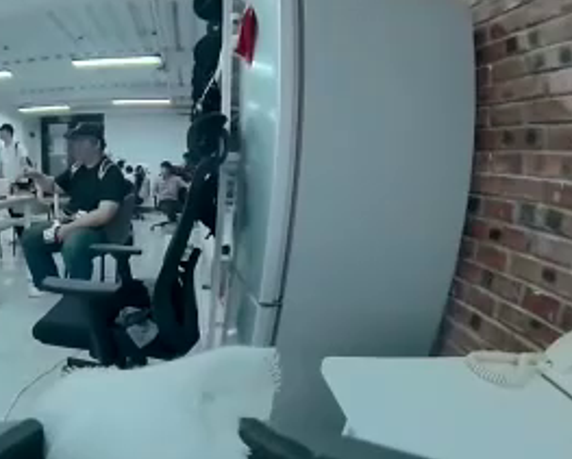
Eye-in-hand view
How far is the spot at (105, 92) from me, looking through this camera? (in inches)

It's roughly 146.7 in from the lens.

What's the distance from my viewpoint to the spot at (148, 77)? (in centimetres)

About 393.0 cm from the camera.

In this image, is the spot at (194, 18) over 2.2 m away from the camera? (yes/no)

yes

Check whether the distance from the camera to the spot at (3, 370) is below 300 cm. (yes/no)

yes

